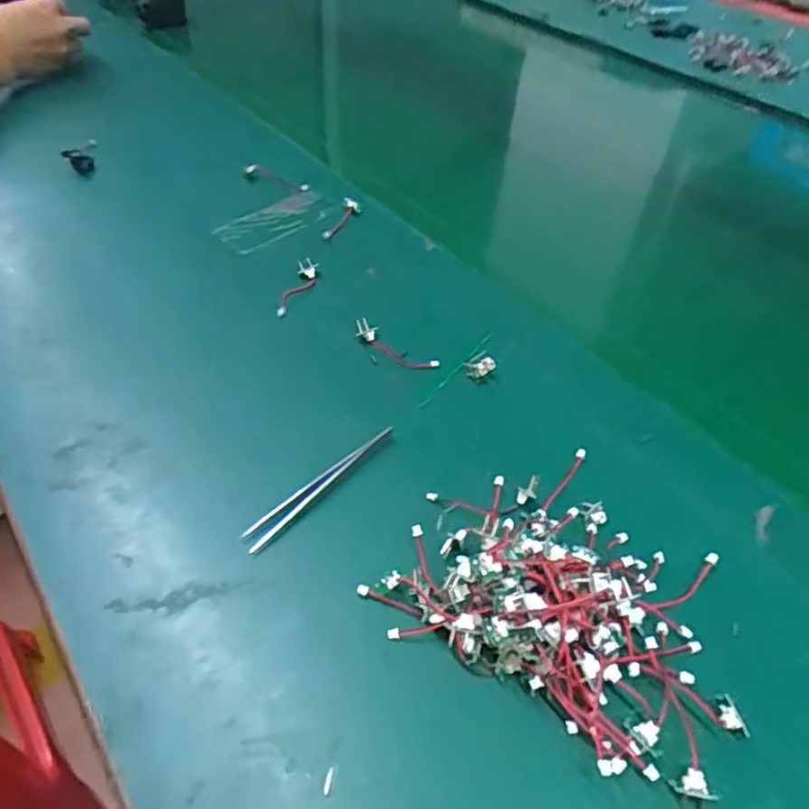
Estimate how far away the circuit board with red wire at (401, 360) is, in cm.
43.3
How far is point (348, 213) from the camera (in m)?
0.534
